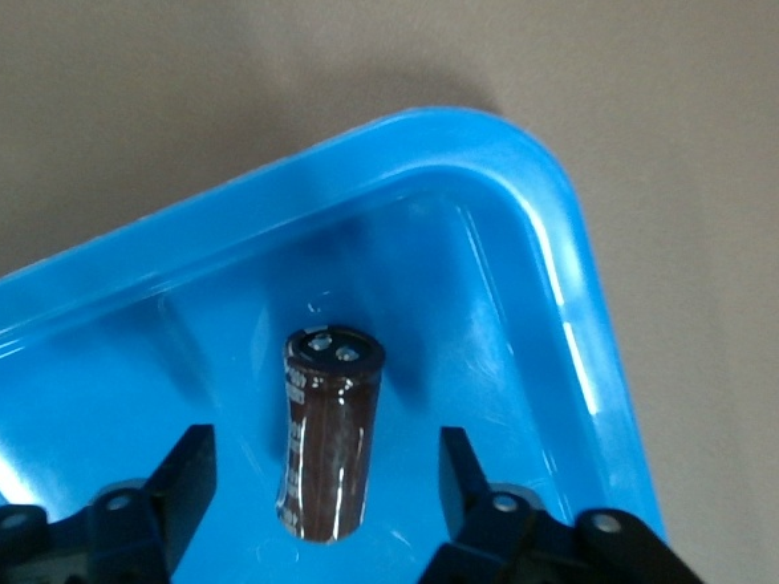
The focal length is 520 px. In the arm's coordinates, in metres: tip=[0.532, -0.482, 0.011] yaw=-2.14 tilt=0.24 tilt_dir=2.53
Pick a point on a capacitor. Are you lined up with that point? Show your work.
Capacitor: pixel (327, 432)
Going straight down, the gripper lands at: (326, 465)
Gap right in the image ≈ 0.002 m
Gap up in the image ≈ 0.021 m
Image right, in the arm's axes = (cos(yaw), sin(yaw)) = (cos(-2.14), sin(-2.14)) = (-0.539, -0.842)
Image up, in the arm's axes = (-sin(yaw), cos(yaw)) = (0.842, -0.539)
Move = gap right × image right + gap up × image up = 0.002 × (-0.539, -0.842) + 0.021 × (0.842, -0.539) = (0.017, -0.013) m
Goal = tip + move = (0.532, -0.482) + (0.017, -0.013) = (0.549, -0.495) m
Length of the move = √(0.017² + (-0.013)²) = 0.021 m
Lined up (within 0.02 m)? 0.021 ≥ 0.02, so no
